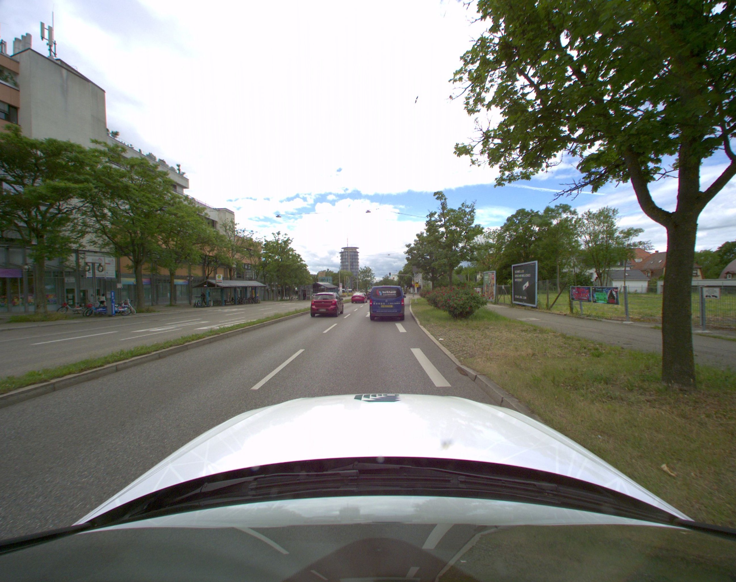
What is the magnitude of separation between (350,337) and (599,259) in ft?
186

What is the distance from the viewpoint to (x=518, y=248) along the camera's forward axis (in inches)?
1886

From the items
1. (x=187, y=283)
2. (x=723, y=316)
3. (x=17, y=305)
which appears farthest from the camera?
(x=187, y=283)

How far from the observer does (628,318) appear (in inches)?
471

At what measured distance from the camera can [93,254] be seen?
88.4 ft

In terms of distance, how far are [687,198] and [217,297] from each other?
137 feet

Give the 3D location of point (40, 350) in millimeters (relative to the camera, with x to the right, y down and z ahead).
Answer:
(-10208, 1857, 8440)

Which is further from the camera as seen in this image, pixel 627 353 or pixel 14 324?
pixel 14 324

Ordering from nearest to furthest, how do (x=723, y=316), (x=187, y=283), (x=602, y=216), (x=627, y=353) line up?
(x=627, y=353) < (x=723, y=316) < (x=187, y=283) < (x=602, y=216)

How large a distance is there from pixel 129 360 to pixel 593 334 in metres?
11.7

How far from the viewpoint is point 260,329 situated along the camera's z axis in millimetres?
11537

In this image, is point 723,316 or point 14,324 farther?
point 14,324

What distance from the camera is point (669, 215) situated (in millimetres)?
3743

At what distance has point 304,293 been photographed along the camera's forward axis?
64039 millimetres

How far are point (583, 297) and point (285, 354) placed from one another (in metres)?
13.1

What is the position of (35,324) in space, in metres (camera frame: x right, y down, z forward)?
(-19.30, 1.99, 15.76)

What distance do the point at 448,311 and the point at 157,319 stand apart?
20546 mm

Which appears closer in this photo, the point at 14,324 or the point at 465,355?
the point at 465,355

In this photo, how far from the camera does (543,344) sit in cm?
686

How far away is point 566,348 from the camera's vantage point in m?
6.36

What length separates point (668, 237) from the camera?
3677 mm

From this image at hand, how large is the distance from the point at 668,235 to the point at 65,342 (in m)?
17.1

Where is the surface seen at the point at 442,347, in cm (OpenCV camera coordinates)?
(187, 154, 743)
